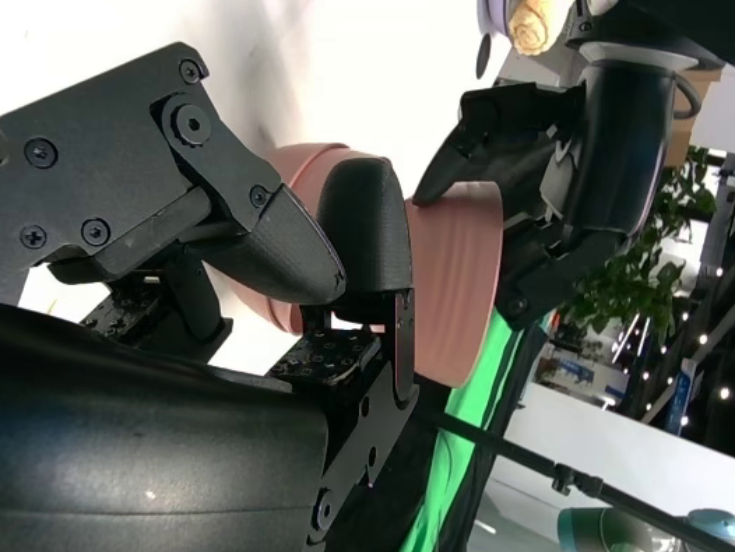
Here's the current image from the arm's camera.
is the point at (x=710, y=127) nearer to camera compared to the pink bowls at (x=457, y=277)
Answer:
no
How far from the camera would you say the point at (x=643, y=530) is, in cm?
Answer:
120.0 cm
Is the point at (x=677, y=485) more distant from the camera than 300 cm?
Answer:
no
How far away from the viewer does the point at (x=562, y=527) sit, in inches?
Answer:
51.8 in
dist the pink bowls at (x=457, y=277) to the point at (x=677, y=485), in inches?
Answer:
65.5 in
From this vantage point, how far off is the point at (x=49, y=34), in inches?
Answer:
8.2 in
